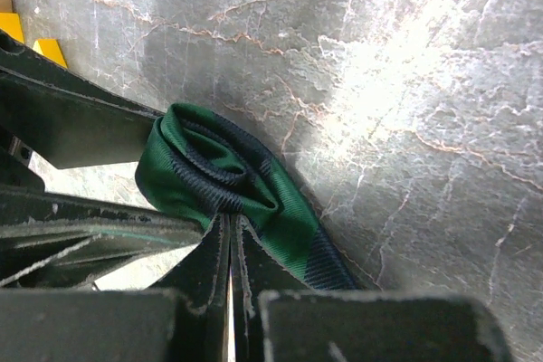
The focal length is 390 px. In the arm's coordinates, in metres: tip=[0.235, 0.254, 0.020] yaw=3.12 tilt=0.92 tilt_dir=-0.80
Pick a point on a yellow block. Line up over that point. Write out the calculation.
Yellow block: at (46, 43)
Going straight down, the gripper lands at: (231, 219)
Offset right in the picture ≈ -0.168 m
Offset up in the picture ≈ 0.068 m
Picture right, in the arm's axes = (cos(yaw), sin(yaw)) = (cos(3.12), sin(3.12)) = (-1.000, 0.022)
Picture up, in the arm's axes = (-sin(yaw), cos(yaw)) = (-0.022, -1.000)
Move = offset right × picture right + offset up × picture up = -0.168 × (-1.000, 0.022) + 0.068 × (-0.022, -1.000) = (0.167, -0.072) m
New position = tip + move = (0.235, 0.254) + (0.167, -0.072) = (0.402, 0.182) m
Distance to move = √(0.167² + (-0.072)²) = 0.182 m
Lined up before the move (within 0.02 m)? 0.182 ≥ 0.02, so no
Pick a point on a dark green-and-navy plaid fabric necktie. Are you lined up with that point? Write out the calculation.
Dark green-and-navy plaid fabric necktie: at (209, 172)
Going straight down, the gripper lands at: (231, 219)
Offset right in the picture ≈ -0.001 m
Offset up in the picture ≈ 0.021 m
Picture right, in the arm's axes = (cos(yaw), sin(yaw)) = (cos(3.12), sin(3.12)) = (-1.000, 0.022)
Picture up, in the arm's axes = (-sin(yaw), cos(yaw)) = (-0.022, -1.000)
Move = offset right × picture right + offset up × picture up = -0.001 × (-1.000, 0.022) + 0.021 × (-0.022, -1.000) = (0.001, -0.021) m
New position = tip + move = (0.235, 0.254) + (0.001, -0.021) = (0.236, 0.233) m
Distance to move = √(0.001² + (-0.021)²) = 0.021 m
Lined up (within 0.02 m)? 0.021 ≥ 0.02, so no
